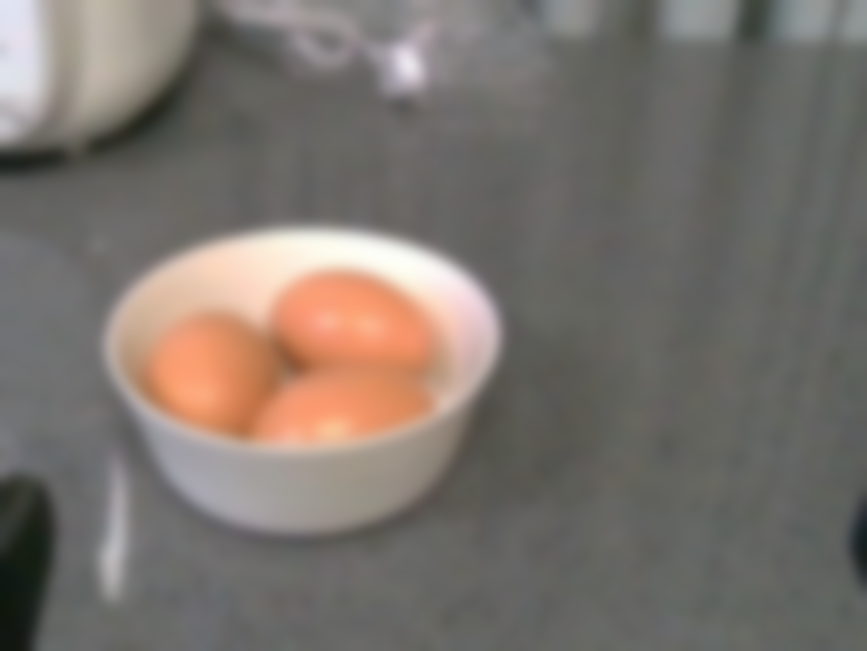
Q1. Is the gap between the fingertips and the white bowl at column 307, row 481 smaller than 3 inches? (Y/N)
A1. N.

